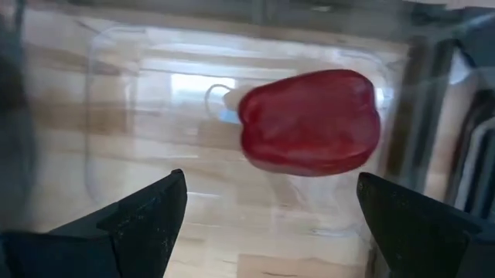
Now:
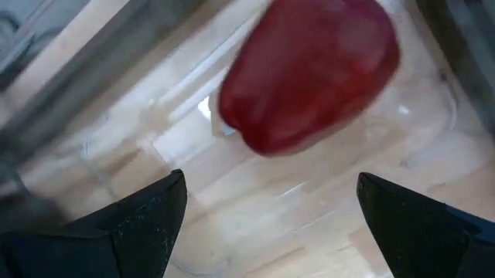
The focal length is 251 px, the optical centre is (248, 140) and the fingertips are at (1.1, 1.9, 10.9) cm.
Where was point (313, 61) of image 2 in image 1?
[328, 125]
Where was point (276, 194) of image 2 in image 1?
[214, 188]
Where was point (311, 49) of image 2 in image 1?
[332, 117]
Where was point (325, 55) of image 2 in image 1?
[337, 127]
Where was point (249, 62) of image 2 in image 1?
[290, 91]
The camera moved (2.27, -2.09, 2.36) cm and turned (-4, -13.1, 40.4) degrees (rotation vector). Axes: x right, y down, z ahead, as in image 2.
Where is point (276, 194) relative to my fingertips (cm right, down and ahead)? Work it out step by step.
In image 1: (214, 188)
Lens distortion: small
With the camera's turn undone = (214, 188) rotated by (4, 13.1, -40.4) degrees = (300, 163)
Shift in y = 163 - 194 = -31 px
Pixels from centre = 163 - 140 = 23 px
Depth = (focal length * move down - pixels from centre * move ahead) / shift = (251 * (-2.09) - 23 * 2.36) / (-31) = (-524.59 - 54.28) / (-31) = -578.87 / (-31) = 18.7 cm
Right of the camera = (x - centre x) * depth / focal length = (276 - 248) * 18.7 / 251 = 2.1 cm
Down from the camera = (y - centre y) * depth / focal length = (194 - 140) * 18.7 / 251 = 4.0 cm
From the fingertips = (right, down, depth) - fingertips = (2.1, 4.0, 18.7) - (1.1, 1.9, 10.9) = (1.0, 2.1, 7.8) cm
Between the fingers? no
